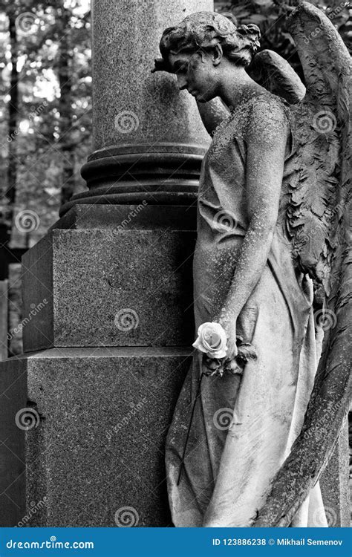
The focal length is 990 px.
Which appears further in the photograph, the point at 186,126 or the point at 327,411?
the point at 186,126

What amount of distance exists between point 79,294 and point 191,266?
2.33 ft

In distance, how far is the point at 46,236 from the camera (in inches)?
233

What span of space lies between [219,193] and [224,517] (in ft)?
5.74

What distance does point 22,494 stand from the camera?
5531mm

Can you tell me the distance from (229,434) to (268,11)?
653cm

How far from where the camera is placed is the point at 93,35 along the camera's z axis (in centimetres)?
669

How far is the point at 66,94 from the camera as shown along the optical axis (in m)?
18.7

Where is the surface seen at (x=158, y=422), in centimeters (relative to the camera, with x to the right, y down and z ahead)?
(-10, 82, 561)

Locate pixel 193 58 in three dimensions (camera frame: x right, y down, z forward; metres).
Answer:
(0.10, -1.27, 5.70)

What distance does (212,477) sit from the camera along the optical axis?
17.4 ft

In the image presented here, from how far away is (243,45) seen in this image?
18.9 feet

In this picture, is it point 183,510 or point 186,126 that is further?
point 186,126

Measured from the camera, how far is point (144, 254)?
19.2 ft

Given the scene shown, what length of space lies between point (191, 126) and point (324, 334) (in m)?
1.88

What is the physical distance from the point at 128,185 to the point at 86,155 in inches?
529

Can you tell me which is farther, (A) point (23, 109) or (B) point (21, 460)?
(A) point (23, 109)

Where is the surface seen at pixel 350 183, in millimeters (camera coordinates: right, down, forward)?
(965, -527, 5438)

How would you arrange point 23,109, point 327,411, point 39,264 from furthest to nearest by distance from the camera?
point 23,109
point 39,264
point 327,411

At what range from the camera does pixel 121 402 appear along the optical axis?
18.3ft

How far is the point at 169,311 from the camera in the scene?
585 cm

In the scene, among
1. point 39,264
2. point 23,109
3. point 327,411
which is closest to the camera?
point 327,411

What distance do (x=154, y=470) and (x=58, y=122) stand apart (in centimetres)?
1420
